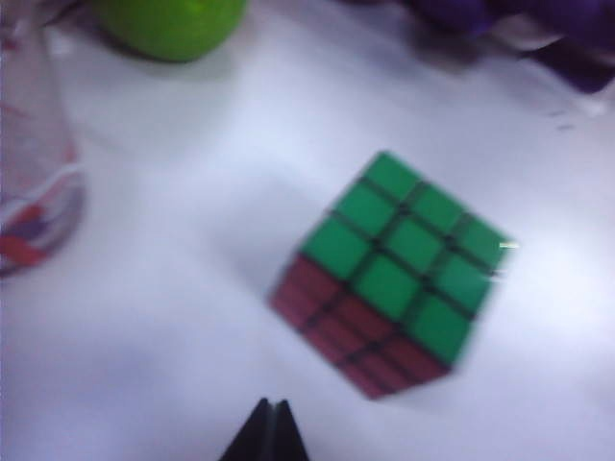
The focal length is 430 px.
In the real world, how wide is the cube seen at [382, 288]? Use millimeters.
roughly 56 millimetres
